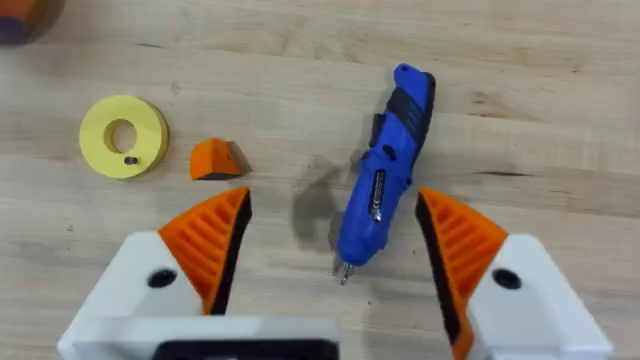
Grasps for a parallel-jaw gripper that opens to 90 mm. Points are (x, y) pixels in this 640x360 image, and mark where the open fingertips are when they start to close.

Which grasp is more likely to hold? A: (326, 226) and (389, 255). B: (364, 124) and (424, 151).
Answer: B

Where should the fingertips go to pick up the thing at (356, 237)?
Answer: [[349, 156], [420, 179]]

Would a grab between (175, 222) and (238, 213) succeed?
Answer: No

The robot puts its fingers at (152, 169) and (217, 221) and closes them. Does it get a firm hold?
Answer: No

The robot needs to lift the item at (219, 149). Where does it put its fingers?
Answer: [[186, 164], [232, 152]]

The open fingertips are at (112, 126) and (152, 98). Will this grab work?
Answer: No

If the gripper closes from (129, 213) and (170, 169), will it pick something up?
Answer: No

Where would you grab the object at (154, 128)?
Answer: [[127, 136], [137, 88]]

